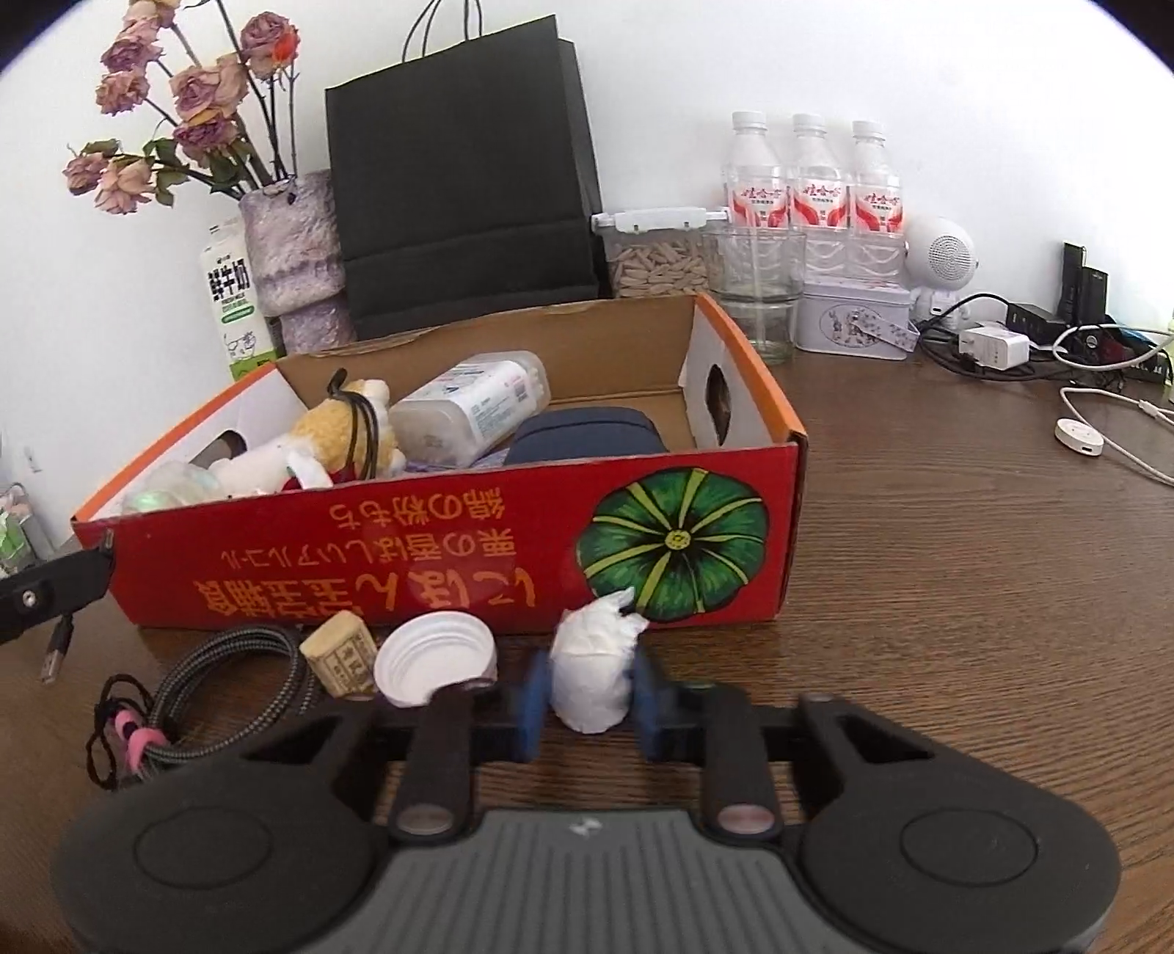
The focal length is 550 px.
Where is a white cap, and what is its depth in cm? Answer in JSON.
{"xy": [748, 117], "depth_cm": 39.2}
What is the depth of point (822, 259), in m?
0.45
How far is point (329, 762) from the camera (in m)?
0.07
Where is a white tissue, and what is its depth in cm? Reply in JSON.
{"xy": [593, 647], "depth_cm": 14.1}
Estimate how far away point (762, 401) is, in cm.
18.1
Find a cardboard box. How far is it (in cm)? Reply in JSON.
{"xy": [695, 525], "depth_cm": 16.0}
